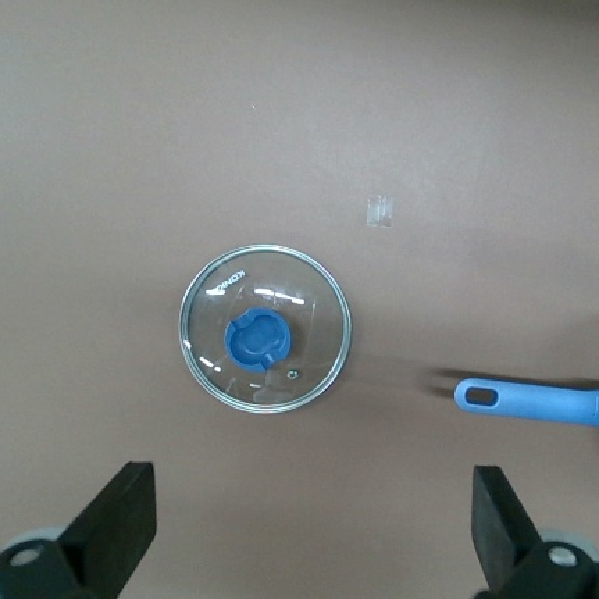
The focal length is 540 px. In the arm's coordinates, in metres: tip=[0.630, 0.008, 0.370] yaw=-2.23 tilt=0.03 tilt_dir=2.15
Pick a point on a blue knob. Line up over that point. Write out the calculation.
Blue knob: pixel (257, 335)
Where the gripper would land: (344, 290)
Error right in the image ≈ -0.079 m
Error up in the image ≈ -0.032 m
Image right, in the arm's axes = (cos(yaw), sin(yaw)) = (cos(-2.23), sin(-2.23)) = (-0.612, -0.790)
Image up, in the arm's axes = (-sin(yaw), cos(yaw)) = (0.790, -0.612)
Move = error right × image right + error up × image up = -0.079 × (-0.612, -0.790) + (-0.032) × (0.790, -0.612) = (0.023, 0.082) m
Target = tip + move = (0.630, 0.008) + (0.023, 0.082) = (0.653, 0.090) m
Distance to move = √(0.023² + 0.082²) = 0.085 m
Lined up before moving (within 0.02 m)? 0.085 ≥ 0.02, so no
